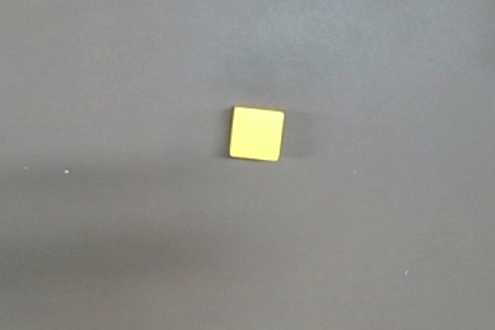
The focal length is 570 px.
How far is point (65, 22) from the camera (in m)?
0.599
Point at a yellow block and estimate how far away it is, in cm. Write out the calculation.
Location: (255, 132)
Endpoints: (231, 131), (282, 136)
Span in pixels = √((282 - 231)² + (136 - 131)²) = 51 px
Real span ≈ 5.2 cm
Depth = focal length · real span / span in pixels = 570 · 5.2 / 51 = 58.1 cm
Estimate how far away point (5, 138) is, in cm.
61.9
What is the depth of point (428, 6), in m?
0.587
